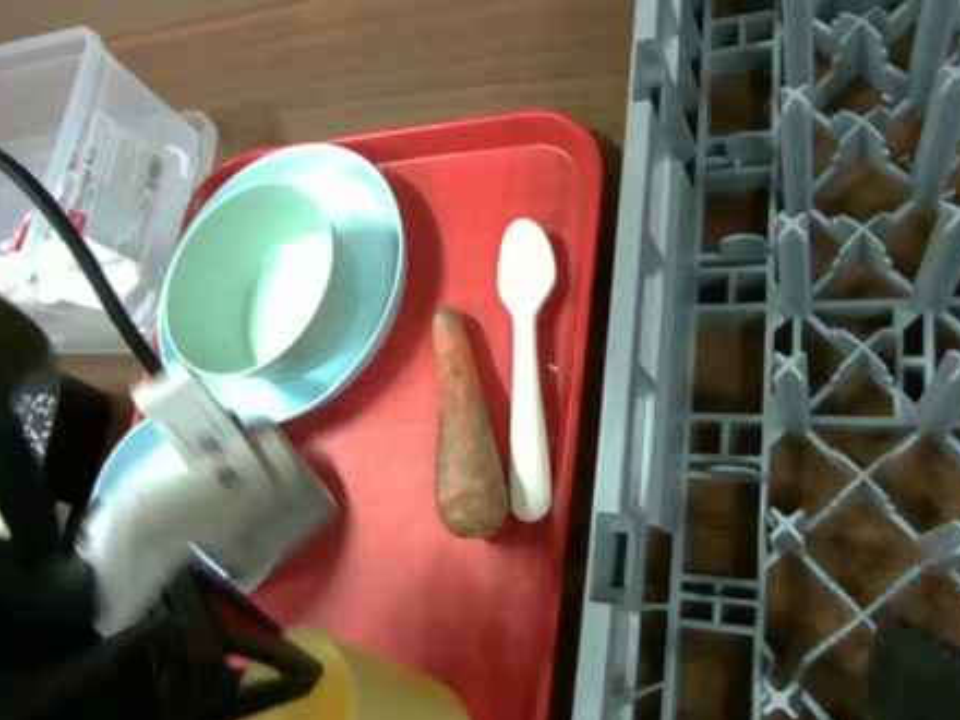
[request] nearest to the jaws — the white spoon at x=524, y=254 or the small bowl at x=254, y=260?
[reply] the white spoon
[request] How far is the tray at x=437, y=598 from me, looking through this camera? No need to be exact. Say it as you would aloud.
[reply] thirty-six centimetres
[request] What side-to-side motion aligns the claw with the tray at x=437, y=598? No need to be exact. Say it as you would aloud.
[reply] left by five centimetres
